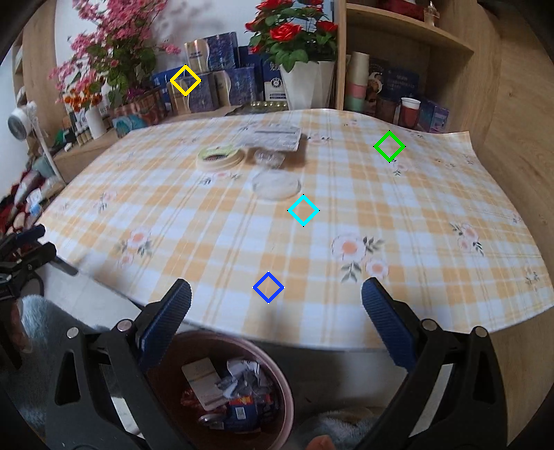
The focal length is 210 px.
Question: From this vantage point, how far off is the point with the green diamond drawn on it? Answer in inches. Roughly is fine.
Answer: About 16 in.

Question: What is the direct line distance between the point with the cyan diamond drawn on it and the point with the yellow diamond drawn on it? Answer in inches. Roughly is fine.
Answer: About 31 in.

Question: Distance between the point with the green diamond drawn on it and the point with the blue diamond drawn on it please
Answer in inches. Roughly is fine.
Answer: About 16 in.

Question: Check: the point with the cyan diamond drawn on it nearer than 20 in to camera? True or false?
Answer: True.

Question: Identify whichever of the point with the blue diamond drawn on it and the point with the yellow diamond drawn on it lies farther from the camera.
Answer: The point with the yellow diamond drawn on it.

